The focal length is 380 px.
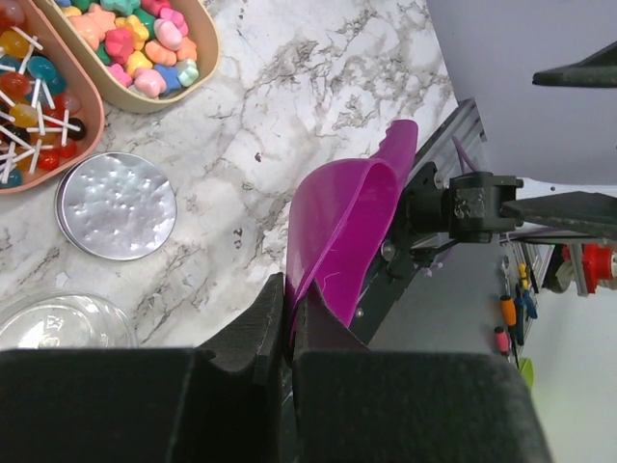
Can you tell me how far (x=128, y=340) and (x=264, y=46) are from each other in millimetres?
309

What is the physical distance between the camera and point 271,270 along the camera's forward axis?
395 millimetres

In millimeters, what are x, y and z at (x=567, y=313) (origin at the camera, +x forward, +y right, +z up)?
(2461, 1684, -512)

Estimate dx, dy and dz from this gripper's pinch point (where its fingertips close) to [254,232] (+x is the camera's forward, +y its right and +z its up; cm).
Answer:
(23.0, -5.1, 2.2)

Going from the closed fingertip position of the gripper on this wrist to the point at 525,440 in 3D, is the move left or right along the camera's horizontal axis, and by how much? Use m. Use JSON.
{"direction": "right", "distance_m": 0.024}

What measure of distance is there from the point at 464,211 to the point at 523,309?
0.56 meters

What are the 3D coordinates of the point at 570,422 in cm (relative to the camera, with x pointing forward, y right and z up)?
(209.0, 144.6, -103.9)

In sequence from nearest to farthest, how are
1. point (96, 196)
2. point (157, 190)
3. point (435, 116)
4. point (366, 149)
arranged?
1. point (96, 196)
2. point (157, 190)
3. point (366, 149)
4. point (435, 116)

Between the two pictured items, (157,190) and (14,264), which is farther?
(157,190)

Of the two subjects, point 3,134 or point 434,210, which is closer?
point 3,134

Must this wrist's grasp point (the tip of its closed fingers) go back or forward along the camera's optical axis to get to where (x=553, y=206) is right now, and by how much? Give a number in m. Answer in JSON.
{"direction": "forward", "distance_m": 0.023}

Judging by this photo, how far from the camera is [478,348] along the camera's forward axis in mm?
740

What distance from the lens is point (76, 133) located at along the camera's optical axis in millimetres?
252

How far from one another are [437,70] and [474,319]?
46.3cm

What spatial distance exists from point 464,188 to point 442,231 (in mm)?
79

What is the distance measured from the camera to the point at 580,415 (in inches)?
82.16

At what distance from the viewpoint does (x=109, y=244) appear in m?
0.28

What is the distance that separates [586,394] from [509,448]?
2.76 m

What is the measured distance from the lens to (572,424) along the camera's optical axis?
207.4cm

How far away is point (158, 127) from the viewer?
1.031 feet

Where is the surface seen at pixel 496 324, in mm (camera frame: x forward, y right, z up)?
(803, 396, -189)

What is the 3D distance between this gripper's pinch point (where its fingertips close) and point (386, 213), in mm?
79

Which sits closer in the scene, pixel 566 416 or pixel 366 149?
pixel 366 149

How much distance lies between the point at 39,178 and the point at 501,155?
77.2cm

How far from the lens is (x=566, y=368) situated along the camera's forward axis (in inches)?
89.23

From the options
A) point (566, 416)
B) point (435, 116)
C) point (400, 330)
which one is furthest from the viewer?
point (566, 416)

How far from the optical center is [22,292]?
25.0 centimetres
